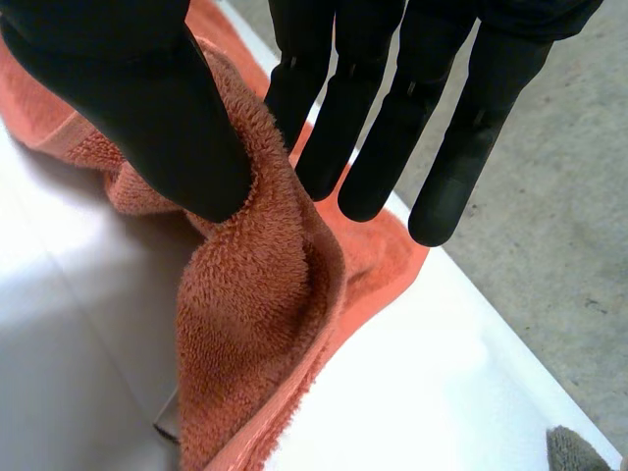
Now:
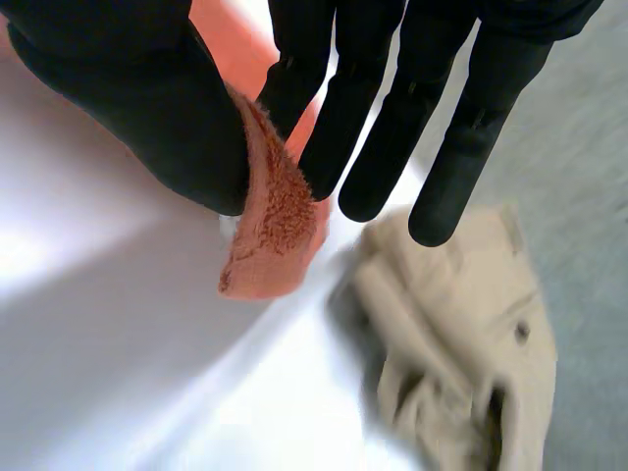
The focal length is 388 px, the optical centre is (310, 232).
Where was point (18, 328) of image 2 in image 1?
out of view
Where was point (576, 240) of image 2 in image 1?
out of view
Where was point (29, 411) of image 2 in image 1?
out of view
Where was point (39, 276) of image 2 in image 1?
out of view
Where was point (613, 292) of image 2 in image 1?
out of view
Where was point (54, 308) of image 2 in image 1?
out of view
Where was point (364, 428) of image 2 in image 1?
out of view
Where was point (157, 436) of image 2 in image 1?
out of view
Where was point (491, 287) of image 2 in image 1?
out of view
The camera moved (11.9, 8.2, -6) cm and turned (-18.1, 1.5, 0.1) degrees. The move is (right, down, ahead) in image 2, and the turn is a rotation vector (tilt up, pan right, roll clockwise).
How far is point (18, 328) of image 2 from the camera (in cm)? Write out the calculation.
Same point in image 1: out of view, so can't triangulate
Depth by eye: about 18.5 cm
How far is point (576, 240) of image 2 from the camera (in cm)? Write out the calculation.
Same point in image 1: out of view, so can't triangulate
Depth by eye: about 58.7 cm
